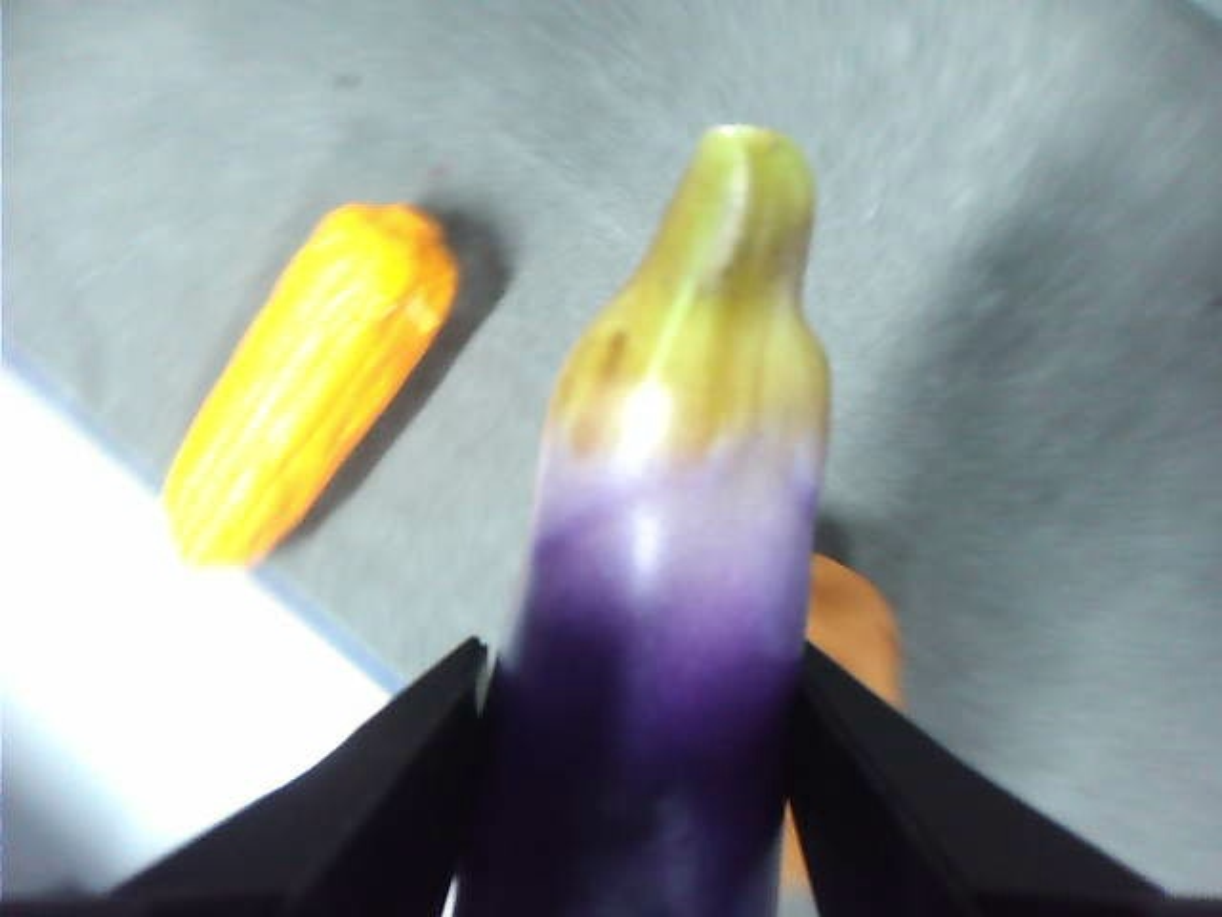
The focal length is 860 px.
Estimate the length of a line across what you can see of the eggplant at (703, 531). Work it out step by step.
True span ≈ 3.3 cm
Opposite edges: (536, 514), (809, 543)
Span in the image = sqrt((809 - 536)^2 + (543 - 514)^2) = 275 px
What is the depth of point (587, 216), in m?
0.28
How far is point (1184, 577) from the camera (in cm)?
25.6
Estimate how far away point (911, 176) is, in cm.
26.2
